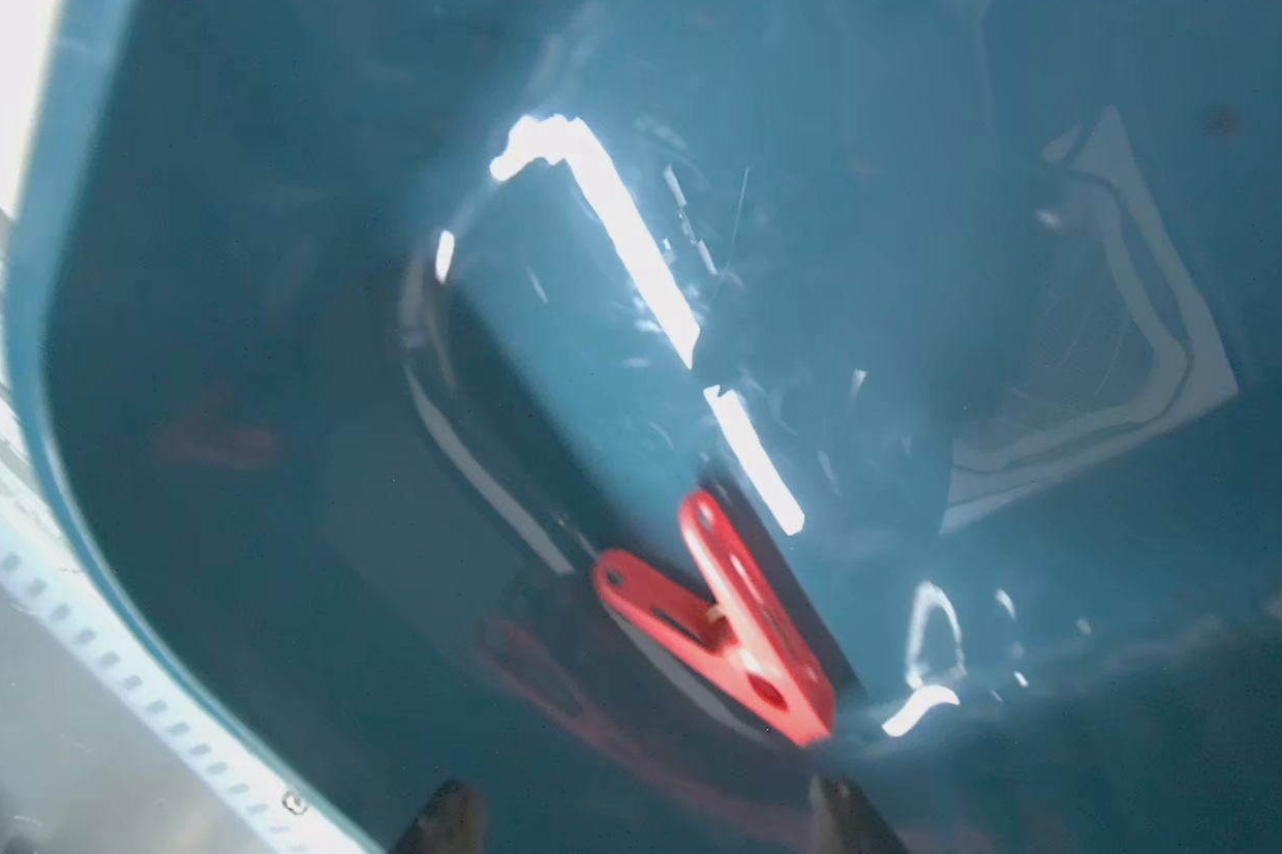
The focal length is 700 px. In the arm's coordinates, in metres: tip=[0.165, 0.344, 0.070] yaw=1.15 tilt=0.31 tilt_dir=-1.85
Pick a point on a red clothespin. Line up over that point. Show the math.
Red clothespin: at (730, 637)
Going straight down, the gripper lands at: (725, 563)
Gap right in the picture ≈ 0.002 m
Gap up in the picture ≈ -0.018 m
Picture right, in the arm's axes = (cos(yaw), sin(yaw)) = (cos(1.15), sin(1.15)) = (0.408, 0.913)
Picture up, in the arm's axes = (-sin(yaw), cos(yaw)) = (-0.913, 0.408)
Move = gap right × picture right + gap up × picture up = 0.002 × (0.408, 0.913) + (-0.018) × (-0.913, 0.408) = (0.017, -0.006) m
Goal = tip + move = (0.165, 0.344) + (0.017, -0.006) = (0.182, 0.338) m
Length of the move = √(0.017² + (-0.006)²) = 0.018 m
Lined up before moving (within 0.02 m)? 0.018 < 0.02, so yes
